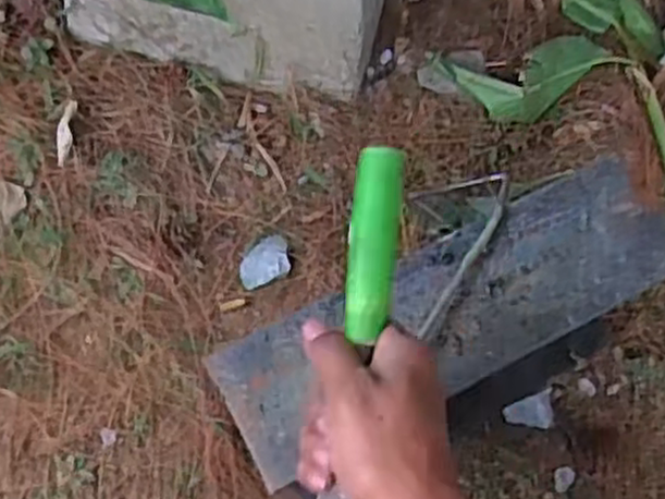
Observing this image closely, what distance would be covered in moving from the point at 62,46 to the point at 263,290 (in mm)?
311

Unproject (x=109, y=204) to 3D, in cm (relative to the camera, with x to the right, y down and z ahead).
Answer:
(-20.7, -4.2, 78.2)

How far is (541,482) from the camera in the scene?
718 millimetres

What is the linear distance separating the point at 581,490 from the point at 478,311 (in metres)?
0.250

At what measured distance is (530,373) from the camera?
0.730m

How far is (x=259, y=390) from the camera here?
0.540 m

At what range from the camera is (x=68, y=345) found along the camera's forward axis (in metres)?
0.746

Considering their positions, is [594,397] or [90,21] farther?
[90,21]

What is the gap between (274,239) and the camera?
30.71 inches

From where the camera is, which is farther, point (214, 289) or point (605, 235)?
point (214, 289)

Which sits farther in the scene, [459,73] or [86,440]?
[459,73]

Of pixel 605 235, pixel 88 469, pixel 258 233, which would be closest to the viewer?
pixel 605 235

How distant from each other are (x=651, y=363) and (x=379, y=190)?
1.348ft

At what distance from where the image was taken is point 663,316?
760mm

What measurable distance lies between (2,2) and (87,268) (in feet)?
0.928

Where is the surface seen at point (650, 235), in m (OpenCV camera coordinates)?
(0.224, -0.009, 0.588)

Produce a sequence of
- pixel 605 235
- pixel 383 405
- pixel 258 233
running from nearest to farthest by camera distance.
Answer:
1. pixel 383 405
2. pixel 605 235
3. pixel 258 233

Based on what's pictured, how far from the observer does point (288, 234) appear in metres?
0.790

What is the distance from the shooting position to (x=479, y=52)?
857 mm

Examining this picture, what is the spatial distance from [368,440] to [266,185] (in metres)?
0.438

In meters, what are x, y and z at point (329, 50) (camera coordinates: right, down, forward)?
(-0.003, -0.183, 0.780)

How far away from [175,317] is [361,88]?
0.294m

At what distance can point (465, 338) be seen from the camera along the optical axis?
1.831ft
